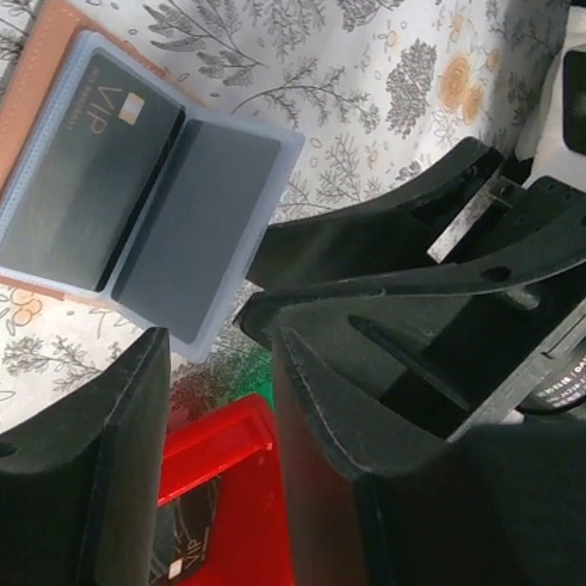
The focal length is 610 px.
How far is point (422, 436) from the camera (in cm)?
7.9
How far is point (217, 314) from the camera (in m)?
0.231
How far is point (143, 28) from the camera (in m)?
0.241
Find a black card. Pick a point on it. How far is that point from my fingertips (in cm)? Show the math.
Where the fingertips would meet: pixel (222, 331), depth ≈ 14.9 cm
Black card: pixel (86, 194), depth ≈ 23.7 cm
Ahead = object depth - fingertip depth = 23.7 - 14.9 = 8.8 cm
Right of the fingertips ≈ -5.5 cm
Down from the fingertips ≈ -4.3 cm
Total distance = √(ahead² + right² + down²) = √(8.8² + (-5.5)² + (-4.3)²) = 11.2 cm
